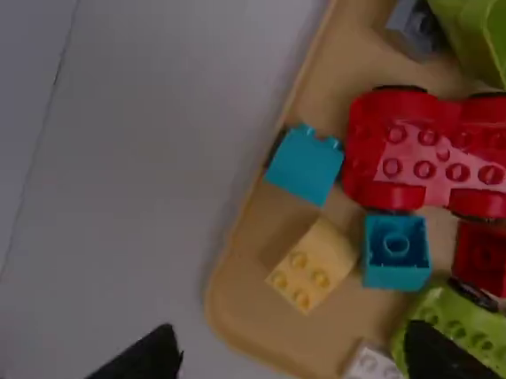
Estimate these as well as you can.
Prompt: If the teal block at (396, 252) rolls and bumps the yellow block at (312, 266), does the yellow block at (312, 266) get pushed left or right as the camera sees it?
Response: left

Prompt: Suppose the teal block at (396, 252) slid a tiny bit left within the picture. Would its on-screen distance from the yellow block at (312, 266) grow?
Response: no

